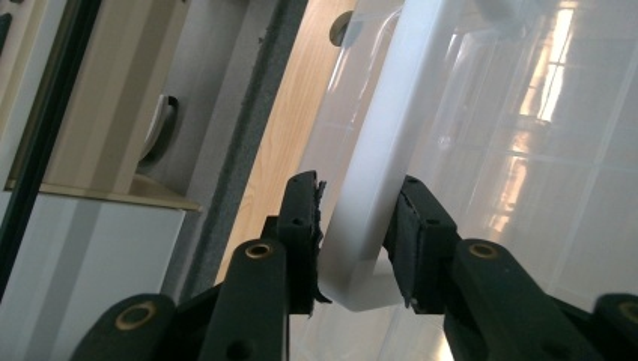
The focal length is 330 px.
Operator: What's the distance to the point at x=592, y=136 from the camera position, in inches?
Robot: 9.9in.
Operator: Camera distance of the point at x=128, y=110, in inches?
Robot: 46.9in.
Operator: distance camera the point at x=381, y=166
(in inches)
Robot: 3.6in.
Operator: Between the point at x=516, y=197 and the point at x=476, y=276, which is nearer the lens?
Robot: The point at x=476, y=276.
